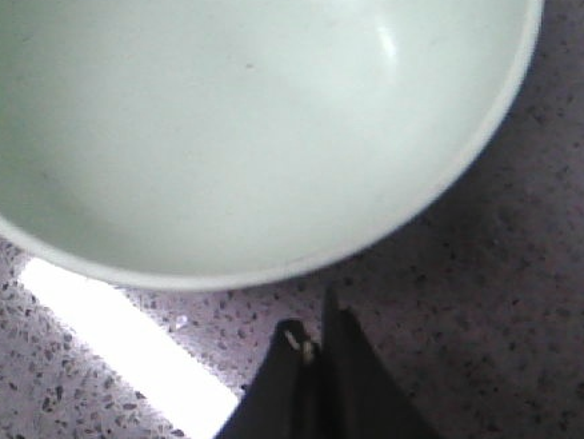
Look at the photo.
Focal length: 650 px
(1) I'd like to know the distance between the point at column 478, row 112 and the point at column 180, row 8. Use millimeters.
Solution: It comes to 102 millimeters.
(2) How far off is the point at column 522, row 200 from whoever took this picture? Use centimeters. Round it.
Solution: Approximately 17 centimeters.
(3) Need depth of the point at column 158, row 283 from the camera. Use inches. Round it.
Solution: Roughly 5 inches.
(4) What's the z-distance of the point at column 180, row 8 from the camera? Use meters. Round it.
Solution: Depth: 0.19 meters.
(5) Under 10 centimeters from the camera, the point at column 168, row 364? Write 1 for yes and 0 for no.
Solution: 0
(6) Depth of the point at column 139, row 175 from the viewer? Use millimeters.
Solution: I'd say 175 millimeters.
